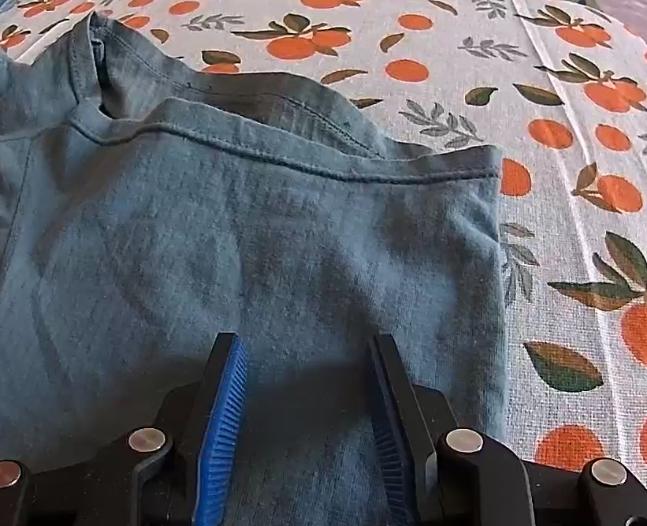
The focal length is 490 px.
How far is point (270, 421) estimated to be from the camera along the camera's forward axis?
0.392 ft

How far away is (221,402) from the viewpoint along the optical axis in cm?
9.5

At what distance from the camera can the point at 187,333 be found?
13.2cm

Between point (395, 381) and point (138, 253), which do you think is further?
point (138, 253)

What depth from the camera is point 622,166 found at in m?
0.168

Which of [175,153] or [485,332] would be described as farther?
[175,153]

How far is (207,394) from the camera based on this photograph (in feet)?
0.311

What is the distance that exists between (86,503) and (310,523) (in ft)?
0.186

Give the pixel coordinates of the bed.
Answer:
(585, 178)

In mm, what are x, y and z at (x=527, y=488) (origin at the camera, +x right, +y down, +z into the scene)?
(32, 35, 68)

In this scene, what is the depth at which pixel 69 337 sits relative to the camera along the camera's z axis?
131 millimetres

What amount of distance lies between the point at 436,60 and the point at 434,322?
13.7 cm

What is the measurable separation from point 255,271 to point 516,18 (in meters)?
0.217

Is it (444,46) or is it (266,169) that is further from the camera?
(444,46)

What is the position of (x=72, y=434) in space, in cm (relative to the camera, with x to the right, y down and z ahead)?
(-6.6, 4.6, 11.4)

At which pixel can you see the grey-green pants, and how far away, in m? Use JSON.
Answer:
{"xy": [120, 273], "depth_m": 0.142}

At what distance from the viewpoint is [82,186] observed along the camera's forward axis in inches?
6.46

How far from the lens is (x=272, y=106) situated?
0.591 feet

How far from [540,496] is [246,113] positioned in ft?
0.523
